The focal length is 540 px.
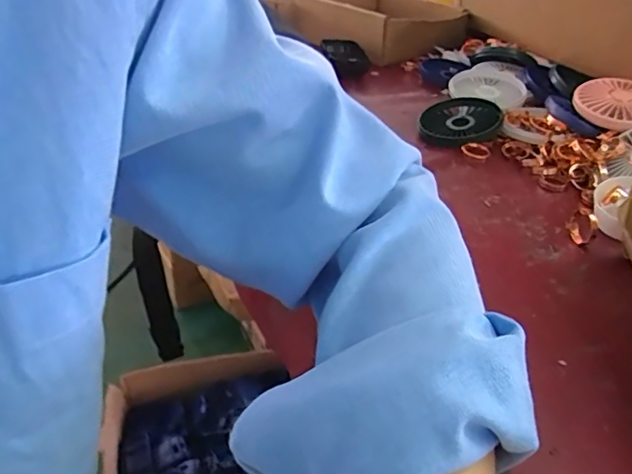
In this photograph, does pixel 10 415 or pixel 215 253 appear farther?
pixel 215 253

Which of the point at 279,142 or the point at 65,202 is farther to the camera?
the point at 279,142

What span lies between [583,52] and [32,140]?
2.039ft

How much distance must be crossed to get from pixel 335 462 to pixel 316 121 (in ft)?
0.48

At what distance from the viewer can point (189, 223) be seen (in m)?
0.28

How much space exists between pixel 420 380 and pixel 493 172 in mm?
361

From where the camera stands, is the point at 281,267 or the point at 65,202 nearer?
the point at 65,202

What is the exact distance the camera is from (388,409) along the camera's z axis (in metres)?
0.18

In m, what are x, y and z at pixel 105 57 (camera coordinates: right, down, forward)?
(-0.073, -0.064, 0.208)

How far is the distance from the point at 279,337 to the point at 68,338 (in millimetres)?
242

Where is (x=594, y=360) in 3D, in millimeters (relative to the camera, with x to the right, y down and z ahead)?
(156, 70, 282)

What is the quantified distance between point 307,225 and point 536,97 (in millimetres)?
467

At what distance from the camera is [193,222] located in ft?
0.93

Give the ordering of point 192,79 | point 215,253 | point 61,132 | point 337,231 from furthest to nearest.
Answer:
point 215,253 → point 337,231 → point 192,79 → point 61,132

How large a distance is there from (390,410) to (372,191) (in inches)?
4.55

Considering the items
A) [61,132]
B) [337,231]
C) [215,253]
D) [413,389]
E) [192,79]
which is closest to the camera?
[413,389]

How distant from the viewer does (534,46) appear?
707 mm

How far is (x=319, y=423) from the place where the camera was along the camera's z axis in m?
0.20

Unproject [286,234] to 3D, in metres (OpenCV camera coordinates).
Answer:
(-0.013, -0.001, 0.267)

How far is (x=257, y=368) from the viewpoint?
3.567ft

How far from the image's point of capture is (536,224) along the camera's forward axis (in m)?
0.41

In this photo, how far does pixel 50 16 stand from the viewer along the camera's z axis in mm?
199

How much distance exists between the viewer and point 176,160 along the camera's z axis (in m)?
0.27
